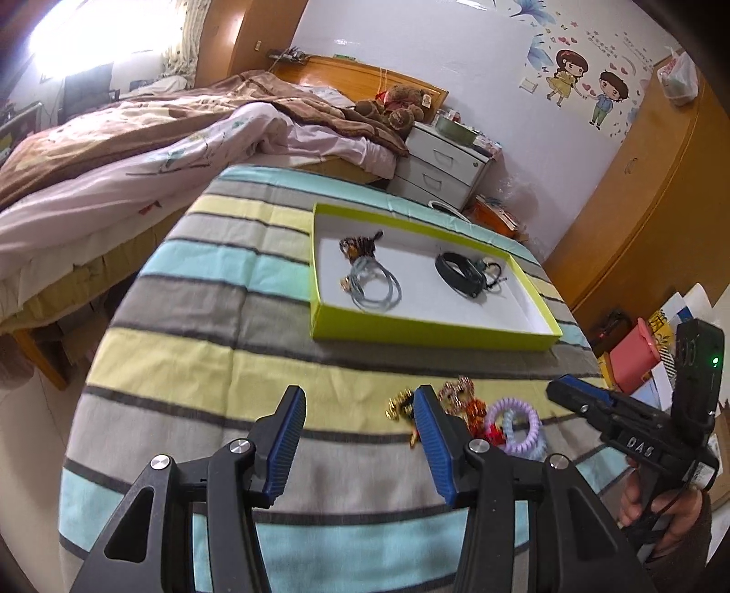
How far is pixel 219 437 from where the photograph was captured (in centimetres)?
12.9

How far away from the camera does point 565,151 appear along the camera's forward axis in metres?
1.091

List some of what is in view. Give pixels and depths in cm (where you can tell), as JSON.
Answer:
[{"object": "lime-green tray", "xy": [424, 331], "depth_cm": 20.7}, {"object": "bed", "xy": [137, 151]}, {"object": "striped cloth", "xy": [228, 319], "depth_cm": 17.7}, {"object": "wooden wardrobe", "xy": [648, 192]}, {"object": "black band", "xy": [459, 272]}]

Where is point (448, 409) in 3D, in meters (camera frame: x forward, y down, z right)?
(0.189, 0.065, 0.062)

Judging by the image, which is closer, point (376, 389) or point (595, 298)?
point (376, 389)

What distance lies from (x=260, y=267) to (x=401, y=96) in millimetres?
1528

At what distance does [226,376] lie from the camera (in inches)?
6.02

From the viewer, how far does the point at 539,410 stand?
0.736ft

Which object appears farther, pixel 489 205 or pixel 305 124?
pixel 489 205

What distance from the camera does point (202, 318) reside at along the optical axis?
0.169 m

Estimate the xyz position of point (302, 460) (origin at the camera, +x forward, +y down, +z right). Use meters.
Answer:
(0.140, 0.078, -0.033)

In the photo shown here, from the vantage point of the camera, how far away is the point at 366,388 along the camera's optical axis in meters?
0.184

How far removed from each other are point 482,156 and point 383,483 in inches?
53.39

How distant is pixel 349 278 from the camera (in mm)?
234

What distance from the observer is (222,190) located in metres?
0.292

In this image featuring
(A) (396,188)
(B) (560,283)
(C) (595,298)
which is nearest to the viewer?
(C) (595,298)

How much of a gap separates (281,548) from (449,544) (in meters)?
0.099

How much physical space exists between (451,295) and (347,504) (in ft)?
0.750
